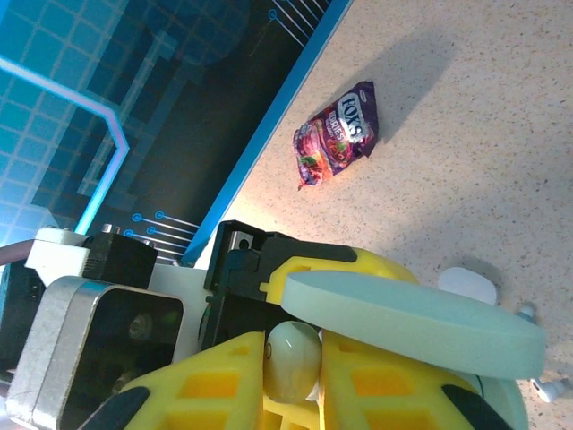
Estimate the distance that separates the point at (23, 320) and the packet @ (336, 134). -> Straight line: 441 millimeters.
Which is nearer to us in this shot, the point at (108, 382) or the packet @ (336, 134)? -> The point at (108, 382) is closer.
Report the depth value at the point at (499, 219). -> The point at (499, 219) sits about 385 millimeters away.
